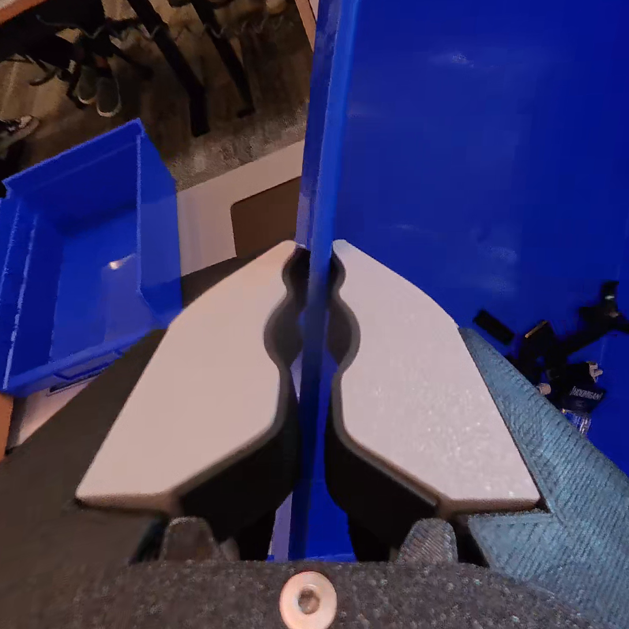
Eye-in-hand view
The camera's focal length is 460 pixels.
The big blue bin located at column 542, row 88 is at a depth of 20.7 centimetres.
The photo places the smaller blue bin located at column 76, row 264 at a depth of 64.5 centimetres.
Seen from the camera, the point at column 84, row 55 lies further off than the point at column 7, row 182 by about 146.4 centimetres.
